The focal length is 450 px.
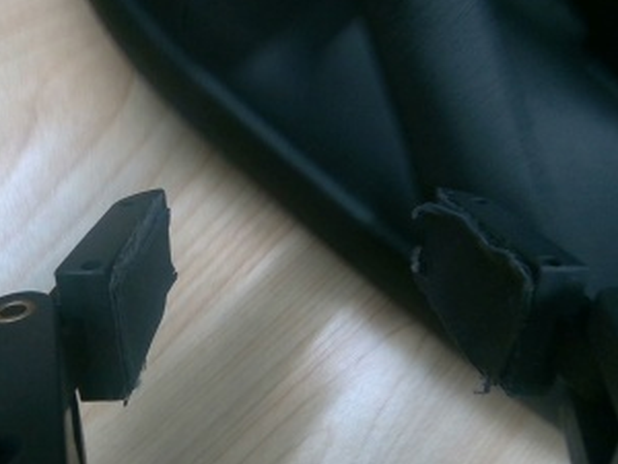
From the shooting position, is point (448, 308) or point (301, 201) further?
point (301, 201)

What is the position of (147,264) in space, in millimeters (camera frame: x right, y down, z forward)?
(-33, 7, 87)

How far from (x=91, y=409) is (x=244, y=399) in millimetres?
40

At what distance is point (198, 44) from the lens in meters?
0.133

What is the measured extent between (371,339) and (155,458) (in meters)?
0.069

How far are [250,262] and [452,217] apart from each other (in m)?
0.061

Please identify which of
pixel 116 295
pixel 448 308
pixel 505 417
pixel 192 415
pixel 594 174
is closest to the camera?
pixel 116 295

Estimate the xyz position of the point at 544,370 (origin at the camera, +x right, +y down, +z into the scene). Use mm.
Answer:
(40, 23, 79)

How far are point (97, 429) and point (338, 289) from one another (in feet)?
0.254

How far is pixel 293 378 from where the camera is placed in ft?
0.422

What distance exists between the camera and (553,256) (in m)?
0.078

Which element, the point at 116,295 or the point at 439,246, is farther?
the point at 439,246

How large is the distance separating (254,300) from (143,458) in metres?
0.051

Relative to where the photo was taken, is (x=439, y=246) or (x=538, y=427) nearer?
(x=439, y=246)

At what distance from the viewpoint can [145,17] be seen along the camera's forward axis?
0.130 meters

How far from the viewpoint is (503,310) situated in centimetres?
8.1

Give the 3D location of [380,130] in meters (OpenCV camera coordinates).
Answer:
(0.020, -0.028, 0.129)

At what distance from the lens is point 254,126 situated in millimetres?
123

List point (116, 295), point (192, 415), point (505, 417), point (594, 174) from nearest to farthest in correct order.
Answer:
point (116, 295)
point (192, 415)
point (505, 417)
point (594, 174)

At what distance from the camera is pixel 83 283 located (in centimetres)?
6.9

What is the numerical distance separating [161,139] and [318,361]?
0.272 feet

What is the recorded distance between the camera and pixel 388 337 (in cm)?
13.9

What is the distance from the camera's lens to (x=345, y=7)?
13.8 cm
